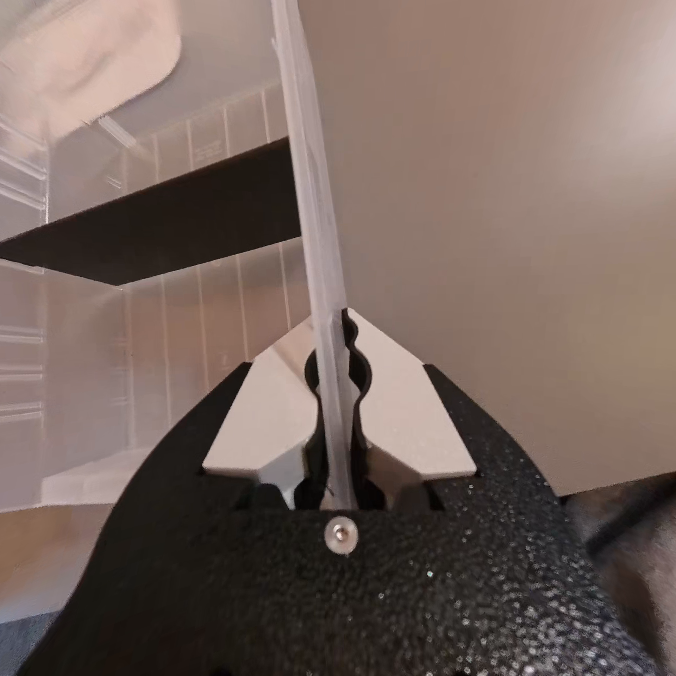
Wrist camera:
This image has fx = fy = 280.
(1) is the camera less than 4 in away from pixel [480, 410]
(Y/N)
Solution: Y.
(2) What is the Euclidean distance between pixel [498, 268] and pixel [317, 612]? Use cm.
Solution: 17.5 cm.
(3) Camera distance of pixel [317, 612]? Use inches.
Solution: 1.6 in.
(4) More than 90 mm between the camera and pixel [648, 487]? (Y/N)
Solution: Y.
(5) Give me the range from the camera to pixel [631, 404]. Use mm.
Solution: 141 mm.
